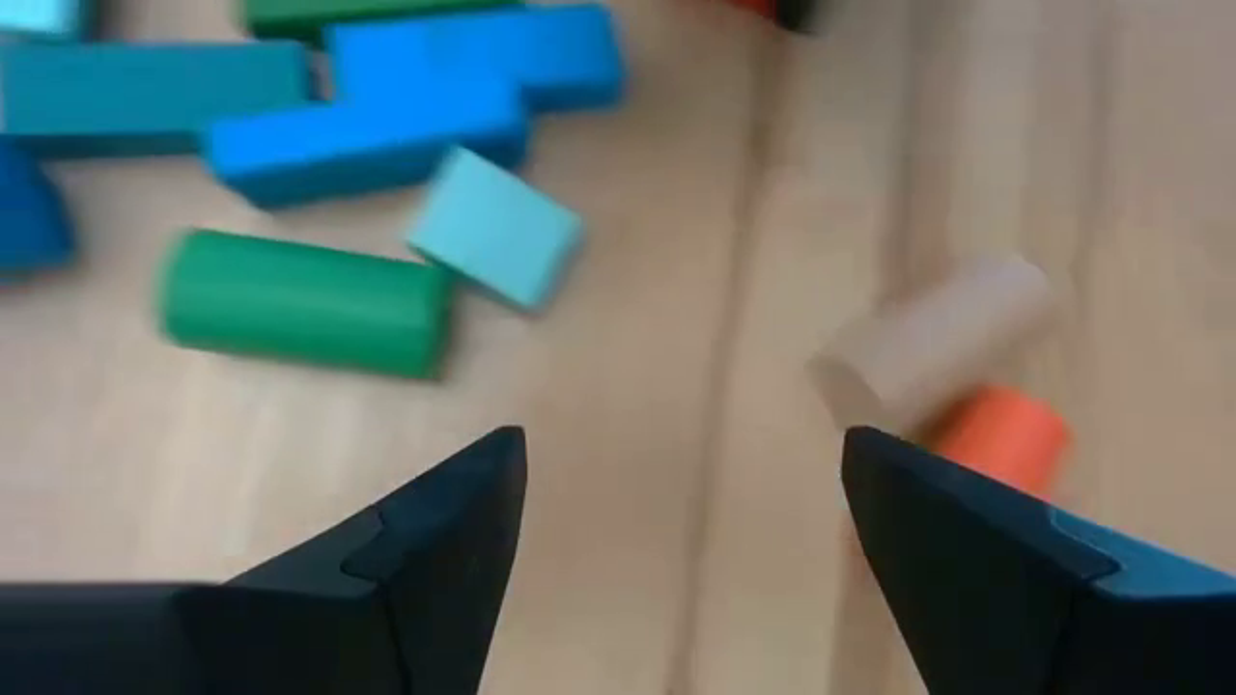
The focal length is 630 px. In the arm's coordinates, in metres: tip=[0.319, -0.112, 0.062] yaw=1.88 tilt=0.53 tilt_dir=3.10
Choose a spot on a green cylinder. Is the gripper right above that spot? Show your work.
Green cylinder: at (302, 302)
Going straight down, the gripper lands at: (613, 457)
Gap right in the picture ~ -0.077 m
Gap up in the picture ~ 0.036 m
Picture right, in the arm's axes = (cos(yaw), sin(yaw)) = (cos(1.88), sin(1.88)) = (-0.304, 0.953)
Picture up, in the arm's axes = (-sin(yaw), cos(yaw)) = (-0.953, -0.304)
Move = gap right * picture right + gap up * picture up = -0.077 * (-0.304, 0.953) + 0.036 * (-0.953, -0.304) = (-0.011, -0.084) m
Target = tip + move = (0.319, -0.112) + (-0.011, -0.084) = (0.308, -0.196) m
Distance to move = sqrt((-0.011)**2 + (-0.084)**2) = 0.085 m
Lined up (within 0.02 m)? 0.085 >= 0.02, so no
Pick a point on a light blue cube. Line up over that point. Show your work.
Light blue cube: at (491, 228)
Going straight down, the gripper lands at: (613, 457)
Gap right in the picture ~ -0.035 m
Gap up in the picture ~ 0.058 m
Picture right, in the arm's axes = (cos(yaw), sin(yaw)) = (cos(1.88), sin(1.88)) = (-0.304, 0.953)
Picture up, in the arm's axes = (-sin(yaw), cos(yaw)) = (-0.953, -0.304)
Move = gap right * picture right + gap up * picture up = -0.035 * (-0.304, 0.953) + 0.058 * (-0.953, -0.304) = (-0.045, -0.051) m
Target = tip + move = (0.319, -0.112) + (-0.045, -0.051) = (0.274, -0.163) m
Distance to move = sqrt((-0.045)**2 + (-0.051)**2) = 0.068 m
Lined up before moving (within 0.02 m)? 0.068 >= 0.02, so no
